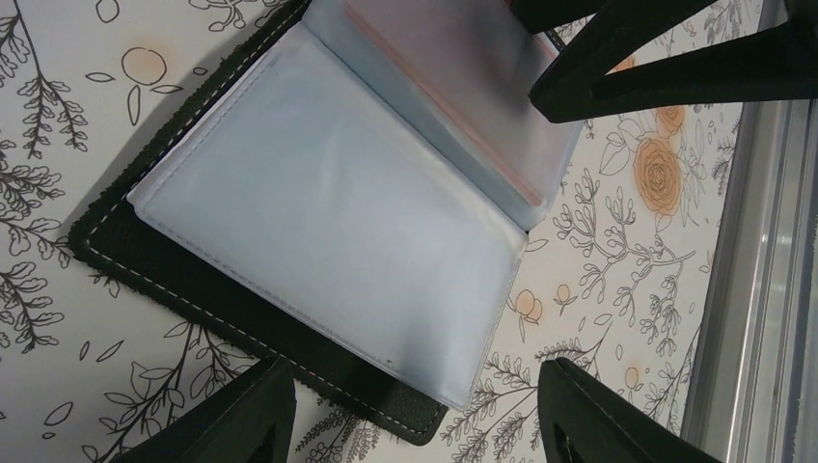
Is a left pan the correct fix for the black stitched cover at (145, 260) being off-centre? yes
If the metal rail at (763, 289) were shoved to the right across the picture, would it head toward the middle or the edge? the edge
